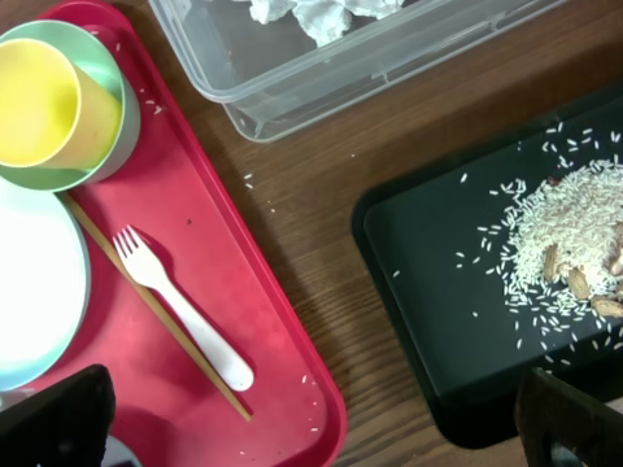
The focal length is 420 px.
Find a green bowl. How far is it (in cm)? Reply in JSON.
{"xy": [62, 34], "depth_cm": 28.7}
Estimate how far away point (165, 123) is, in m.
0.328
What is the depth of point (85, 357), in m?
0.338
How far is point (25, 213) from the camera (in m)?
0.338
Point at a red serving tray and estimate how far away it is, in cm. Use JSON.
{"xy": [181, 427], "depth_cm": 33.0}
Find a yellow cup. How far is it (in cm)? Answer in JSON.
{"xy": [42, 116], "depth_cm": 26.8}
